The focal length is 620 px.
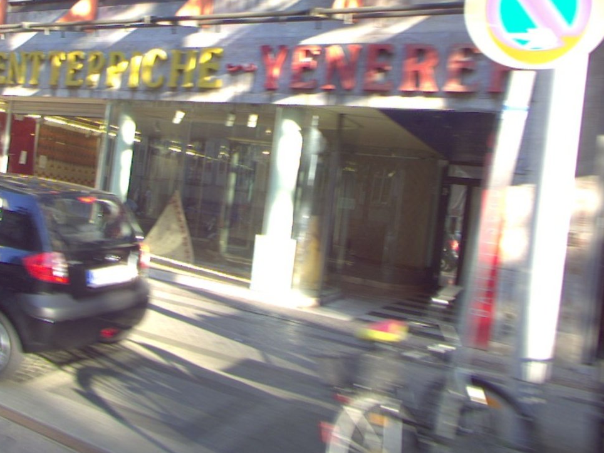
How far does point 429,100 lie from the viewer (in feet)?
26.5

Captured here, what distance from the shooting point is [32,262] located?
14.0 feet

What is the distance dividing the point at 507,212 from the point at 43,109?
848 centimetres

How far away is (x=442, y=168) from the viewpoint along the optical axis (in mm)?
13821

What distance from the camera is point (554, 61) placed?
3.30 metres

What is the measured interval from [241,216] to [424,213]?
4270mm

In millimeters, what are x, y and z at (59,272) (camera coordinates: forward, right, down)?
(4352, -1783, 334)

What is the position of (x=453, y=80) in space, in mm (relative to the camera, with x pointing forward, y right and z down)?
(7901, 1797, -1710)

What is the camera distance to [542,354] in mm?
4860

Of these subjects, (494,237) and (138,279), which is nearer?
(138,279)

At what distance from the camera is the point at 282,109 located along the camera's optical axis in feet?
29.6

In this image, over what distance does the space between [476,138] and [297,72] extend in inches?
121

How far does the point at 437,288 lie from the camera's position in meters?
13.8

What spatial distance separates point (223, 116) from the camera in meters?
10.3

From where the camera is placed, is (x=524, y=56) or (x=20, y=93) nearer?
(x=524, y=56)

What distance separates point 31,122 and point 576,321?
1186 cm

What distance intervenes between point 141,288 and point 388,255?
374 inches

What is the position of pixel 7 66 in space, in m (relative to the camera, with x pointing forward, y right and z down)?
(10.85, -5.55, -2.92)

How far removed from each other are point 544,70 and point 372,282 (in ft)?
31.6

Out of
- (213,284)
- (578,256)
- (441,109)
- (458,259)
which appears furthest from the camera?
(458,259)

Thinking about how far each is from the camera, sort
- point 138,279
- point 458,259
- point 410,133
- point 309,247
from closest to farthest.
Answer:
point 138,279, point 410,133, point 309,247, point 458,259

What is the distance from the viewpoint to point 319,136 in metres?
12.0

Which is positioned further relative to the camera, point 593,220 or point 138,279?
point 593,220
